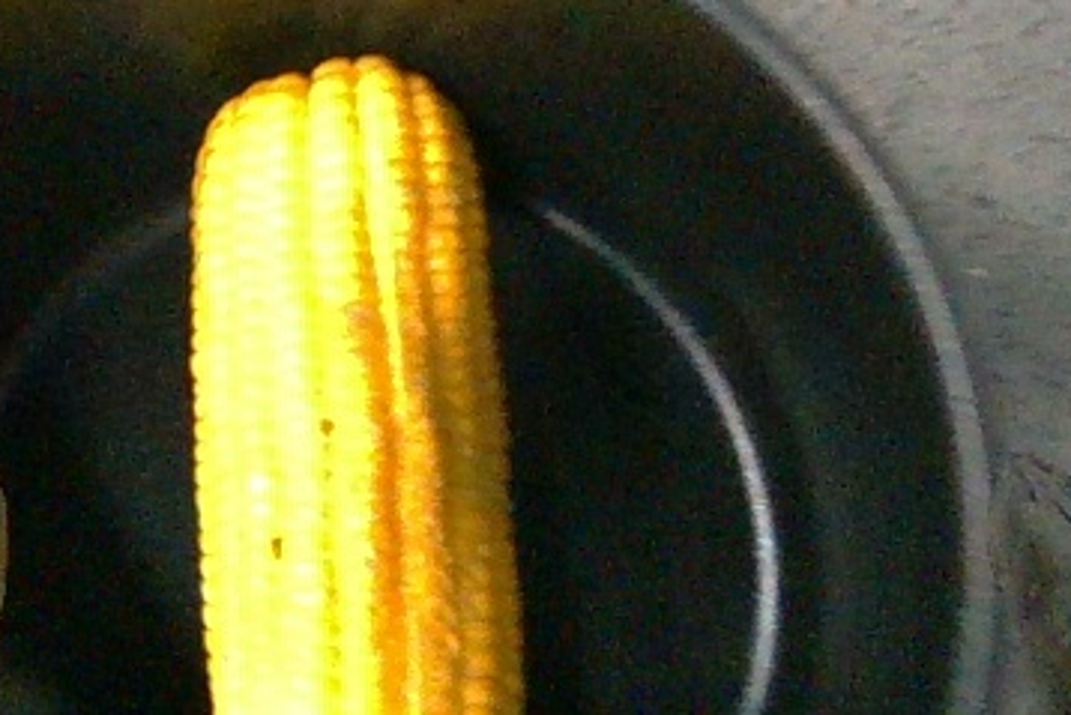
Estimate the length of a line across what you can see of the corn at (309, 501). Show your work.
Actual span ≈ 4.7 cm
Opposite edges: (198, 508), (505, 489)
Span in the image = √((505 − 198)² + (508 − 489)²) = 308 px
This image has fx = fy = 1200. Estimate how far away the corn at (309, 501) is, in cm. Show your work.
Distance from the camera = focal length × actual span / span in the image = 1200 × 4.7 / 308 = 18.3 cm
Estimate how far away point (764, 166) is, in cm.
16.7
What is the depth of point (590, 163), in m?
0.214
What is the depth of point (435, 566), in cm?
17.0
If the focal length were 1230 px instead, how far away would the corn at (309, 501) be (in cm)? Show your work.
Distance from the camera = focal length × actual span / span in the image = 1230 × 4.7 / 308 = 18.8 cm
